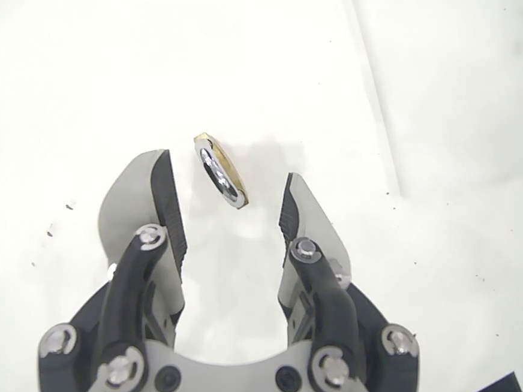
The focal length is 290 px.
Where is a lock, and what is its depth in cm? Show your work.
Pixel: (219, 168)
Endpoints: (198, 135), (244, 206)
Apparent size = √((244 − 198)² + (206 − 135)²) = 85 px
True size ≈ 4.6 cm
Depth = focal length × true size ÷ apparent size = 290 × 4.6 ÷ 85 = 15.7 cm
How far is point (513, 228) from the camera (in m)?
0.183
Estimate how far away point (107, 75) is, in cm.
17.8
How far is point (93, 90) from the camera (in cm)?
17.9
